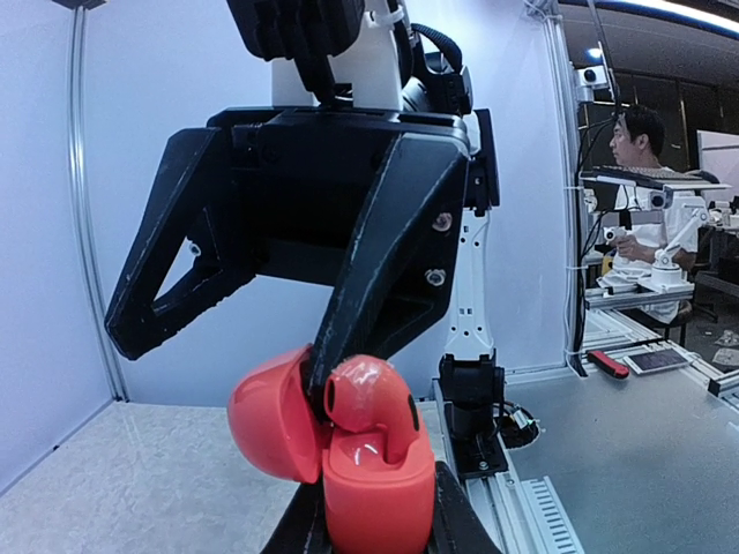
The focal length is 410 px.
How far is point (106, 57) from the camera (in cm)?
68.6
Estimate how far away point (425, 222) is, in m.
0.104
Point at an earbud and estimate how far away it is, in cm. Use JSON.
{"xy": [367, 397], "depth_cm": 7.2}
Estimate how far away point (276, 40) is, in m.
0.104
